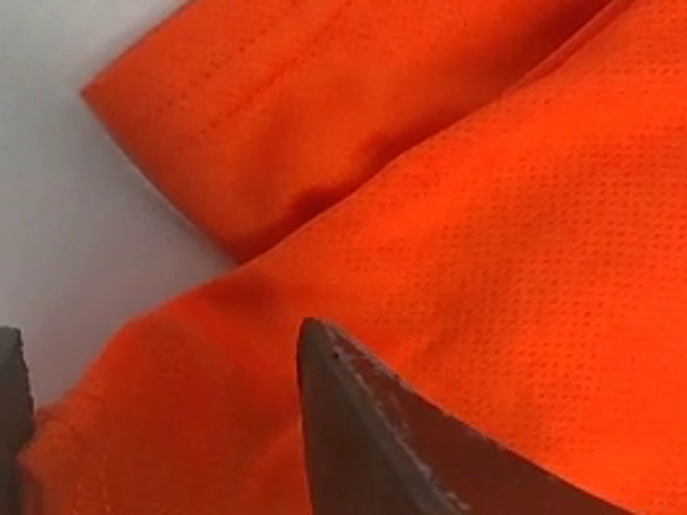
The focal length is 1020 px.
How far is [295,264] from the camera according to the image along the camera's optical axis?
0.173m

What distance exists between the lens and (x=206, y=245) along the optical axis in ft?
0.580

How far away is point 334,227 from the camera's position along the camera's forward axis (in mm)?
175

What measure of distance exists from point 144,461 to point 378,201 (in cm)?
5.8

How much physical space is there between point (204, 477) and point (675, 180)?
9.4 cm

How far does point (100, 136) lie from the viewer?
0.547 feet

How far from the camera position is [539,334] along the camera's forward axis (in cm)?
17.6

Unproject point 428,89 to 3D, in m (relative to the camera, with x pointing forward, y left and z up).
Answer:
(0.187, -0.015, 0.031)

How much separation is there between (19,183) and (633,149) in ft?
0.340

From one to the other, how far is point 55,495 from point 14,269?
0.038 metres

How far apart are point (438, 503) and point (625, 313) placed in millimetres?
101

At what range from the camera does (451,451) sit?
0.326 ft

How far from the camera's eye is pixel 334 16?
179 millimetres

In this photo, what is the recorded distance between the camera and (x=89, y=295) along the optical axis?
169mm

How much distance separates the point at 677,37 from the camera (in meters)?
0.182

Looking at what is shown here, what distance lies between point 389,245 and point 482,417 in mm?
32

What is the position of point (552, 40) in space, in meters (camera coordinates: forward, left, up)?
(0.196, -0.038, 0.041)

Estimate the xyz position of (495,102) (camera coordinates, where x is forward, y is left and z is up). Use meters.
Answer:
(0.180, -0.025, 0.027)
